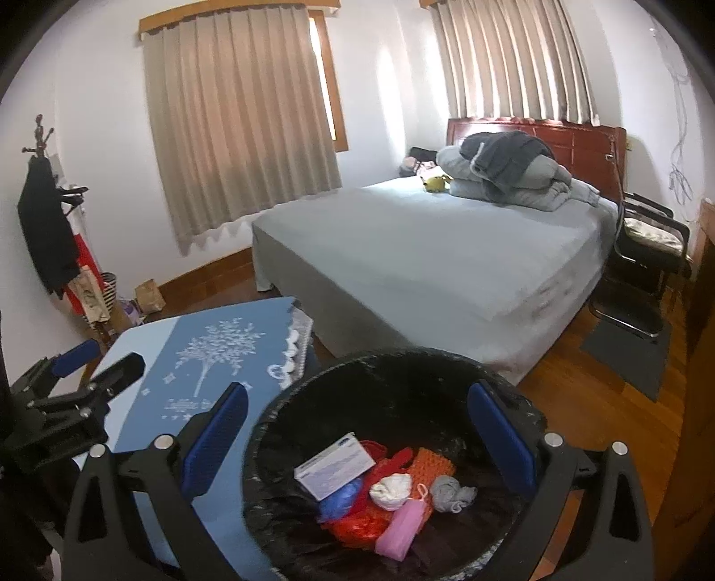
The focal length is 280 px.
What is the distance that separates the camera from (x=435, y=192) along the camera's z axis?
5.333 feet

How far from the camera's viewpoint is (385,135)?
2558 mm

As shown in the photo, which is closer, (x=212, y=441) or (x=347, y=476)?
(x=212, y=441)

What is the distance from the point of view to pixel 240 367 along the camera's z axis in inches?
17.12

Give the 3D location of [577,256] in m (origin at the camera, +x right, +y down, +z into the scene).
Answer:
(0.819, -0.180, 0.777)

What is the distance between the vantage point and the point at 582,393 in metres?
0.74

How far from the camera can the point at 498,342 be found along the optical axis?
0.55 meters

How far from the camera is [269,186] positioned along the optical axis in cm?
207.0

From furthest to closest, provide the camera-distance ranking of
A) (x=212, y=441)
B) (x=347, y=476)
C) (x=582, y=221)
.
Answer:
1. (x=582, y=221)
2. (x=347, y=476)
3. (x=212, y=441)

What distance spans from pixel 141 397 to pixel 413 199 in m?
1.53

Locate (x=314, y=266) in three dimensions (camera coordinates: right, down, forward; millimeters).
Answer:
(-154, -133, 936)

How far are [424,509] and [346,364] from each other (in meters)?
0.23

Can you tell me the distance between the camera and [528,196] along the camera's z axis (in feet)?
3.63

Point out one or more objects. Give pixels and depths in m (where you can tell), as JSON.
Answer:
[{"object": "grey wad", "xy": [452, 492], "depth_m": 0.289}, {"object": "pink case", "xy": [400, 528], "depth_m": 0.254}, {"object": "blue tree-print cloth", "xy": [197, 358], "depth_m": 0.471}, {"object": "black liner", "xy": [313, 389], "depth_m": 0.365}, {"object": "crumpled white tissue", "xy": [392, 490], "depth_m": 0.293}, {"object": "coat rack", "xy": [39, 143]}]

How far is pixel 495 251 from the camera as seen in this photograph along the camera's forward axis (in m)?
0.75

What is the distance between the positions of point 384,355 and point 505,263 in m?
0.51

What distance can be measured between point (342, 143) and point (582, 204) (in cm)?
213.9

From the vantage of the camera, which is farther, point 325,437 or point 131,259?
point 131,259
